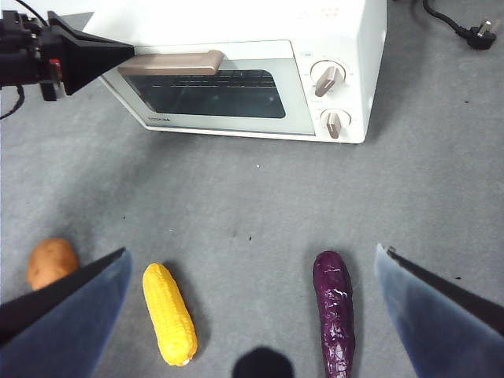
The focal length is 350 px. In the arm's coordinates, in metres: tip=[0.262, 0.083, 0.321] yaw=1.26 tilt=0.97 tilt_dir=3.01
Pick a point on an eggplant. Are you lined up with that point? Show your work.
Eggplant: at (335, 311)
Spot straight below the gripper: (323, 360)
Error right in the picture: about 0.017 m
Error up in the picture: about 0.044 m
Picture right, in the arm's axes = (cos(yaw), sin(yaw)) = (cos(1.26), sin(1.26)) = (0.306, 0.952)
Picture up, in the arm's axes = (-sin(yaw), cos(yaw)) = (-0.952, 0.306)
Move = error right * picture right + error up * picture up = 0.017 * (0.306, 0.952) + 0.044 * (-0.952, 0.306) = (-0.037, 0.030) m
Target = tip + move = (0.262, 0.083) + (-0.037, 0.030) = (0.225, 0.113) m
Length of the move = sqrt((-0.037)^2 + 0.030^2) = 0.048 m
Lined up (within 0.02 m)? 0.048 >= 0.02, so no
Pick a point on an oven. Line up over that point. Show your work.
Oven: at (260, 71)
Spot straight below the gripper: (323, 360)
Error right in the picture: about -0.034 m
Error up in the picture: about 0.282 m
Picture right, in the arm's axes = (cos(yaw), sin(yaw)) = (cos(1.26), sin(1.26)) = (0.306, 0.952)
Picture up, in the arm's axes = (-sin(yaw), cos(yaw)) = (-0.952, 0.306)
Move = error right * picture right + error up * picture up = -0.034 * (0.306, 0.952) + 0.282 * (-0.952, 0.306) = (-0.279, 0.054) m
Target = tip + move = (0.262, 0.083) + (-0.279, 0.054) = (-0.017, 0.137) m
Length of the move = sqrt((-0.279)^2 + 0.054^2) = 0.284 m
Lined up before moving (within 0.02 m)? 0.284 >= 0.02, so no
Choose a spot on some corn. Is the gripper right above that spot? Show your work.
Corn: at (169, 313)
Spot straight below the gripper: (323, 360)
Error right in the picture: about -0.174 m
Error up in the picture: about 0.053 m
Picture right, in the arm's axes = (cos(yaw), sin(yaw)) = (cos(1.26), sin(1.26)) = (0.306, 0.952)
Picture up, in the arm's axes = (-sin(yaw), cos(yaw)) = (-0.952, 0.306)
Move = error right * picture right + error up * picture up = -0.174 * (0.306, 0.952) + 0.053 * (-0.952, 0.306) = (-0.104, -0.149) m
Target = tip + move = (0.262, 0.083) + (-0.104, -0.149) = (0.158, -0.066) m
Length of the move = sqrt((-0.104)^2 + (-0.149)^2) = 0.182 m
Lined up (within 0.02 m)? 0.182 >= 0.02, so no
